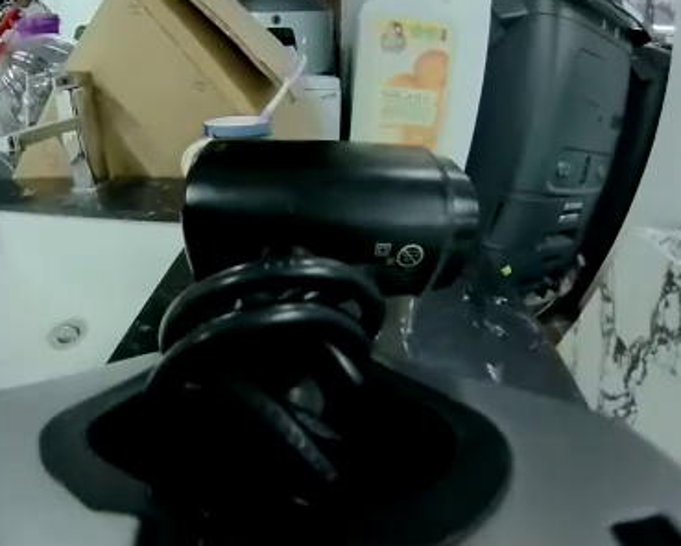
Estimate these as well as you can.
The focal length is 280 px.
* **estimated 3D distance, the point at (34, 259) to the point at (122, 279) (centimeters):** 13.0
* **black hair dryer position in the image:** (323, 205)
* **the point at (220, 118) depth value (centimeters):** 26.7
